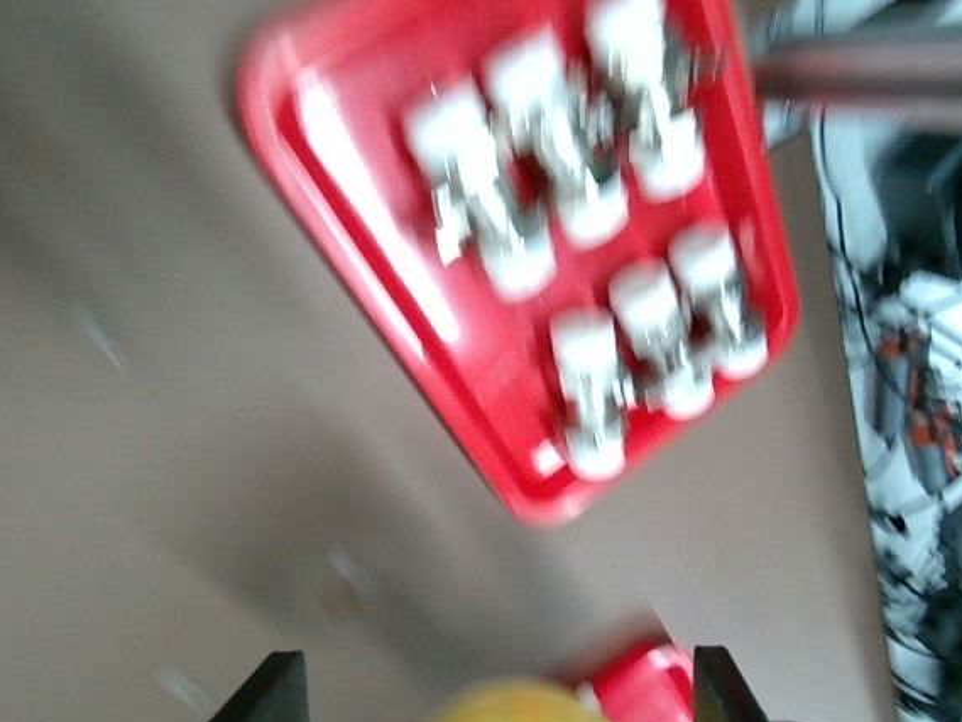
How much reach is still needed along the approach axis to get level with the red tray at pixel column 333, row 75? 0.171 metres
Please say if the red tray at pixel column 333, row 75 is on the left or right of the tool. Left
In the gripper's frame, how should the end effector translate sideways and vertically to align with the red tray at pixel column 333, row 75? Left by 0.093 metres; up by 0.213 metres
